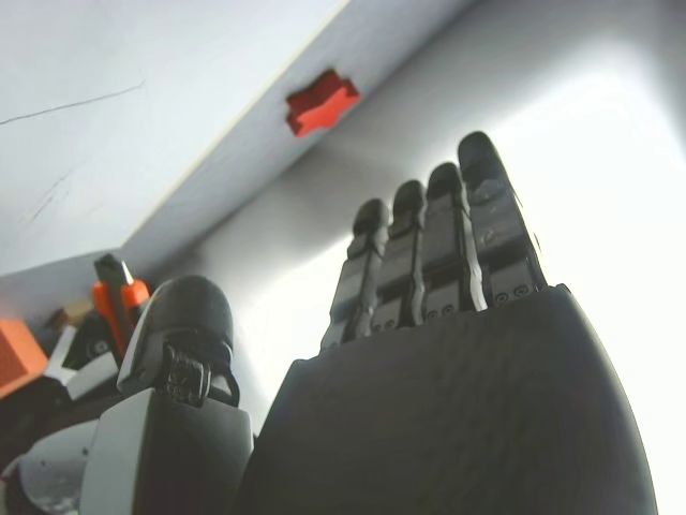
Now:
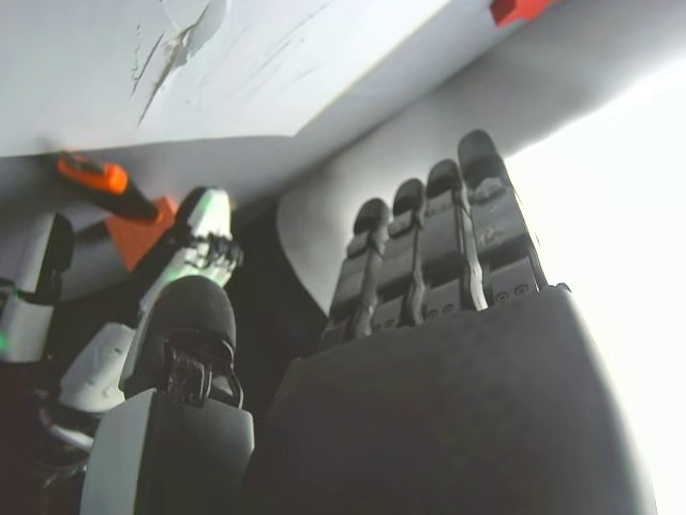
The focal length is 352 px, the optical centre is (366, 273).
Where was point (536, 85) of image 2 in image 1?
[362, 171]
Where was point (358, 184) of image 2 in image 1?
[227, 264]
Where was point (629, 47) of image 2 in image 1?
[424, 139]
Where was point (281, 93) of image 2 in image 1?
[78, 225]
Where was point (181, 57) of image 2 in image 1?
out of view
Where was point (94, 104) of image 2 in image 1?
out of view
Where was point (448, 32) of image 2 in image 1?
[254, 145]
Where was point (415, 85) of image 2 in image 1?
[252, 179]
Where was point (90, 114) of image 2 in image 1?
out of view
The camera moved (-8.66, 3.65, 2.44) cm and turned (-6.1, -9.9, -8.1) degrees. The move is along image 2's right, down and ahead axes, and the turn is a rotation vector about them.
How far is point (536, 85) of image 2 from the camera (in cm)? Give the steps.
In image 1: (362, 171)
Lens distortion: small
With the camera's turn undone = (362, 171) rotated by (6.1, 9.9, 8.1) degrees = (442, 132)
Parallax in x = 442 - 536 = -94 px
Pixels from centre = 442 - 366 = 76 px
Depth = (focal length × move right - pixels from centre × move ahead) / parallax = (352 × (-8.66) - 76 × 2.44) / (-94) = (-3048.32 - 185.44) / (-94) = -3233.76 / (-94) = 34.4 cm
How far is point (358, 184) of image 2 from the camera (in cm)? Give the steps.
In image 1: (227, 264)
Lens distortion: small
With the camera's turn undone = (227, 264) rotated by (6.1, 9.9, 8.1) degrees = (297, 213)
Parallax in x = 297 - 358 = -61 px
Pixels from centre = 297 - 366 = -69 px
Depth = (focal length × move right - pixels from centre × move ahead) / parallax = (352 × (-8.66) - (-69) × 2.44) / (-61) = (-3048.32 - (-168.36)) / (-61) = -2879.96 / (-61) = 47.2 cm
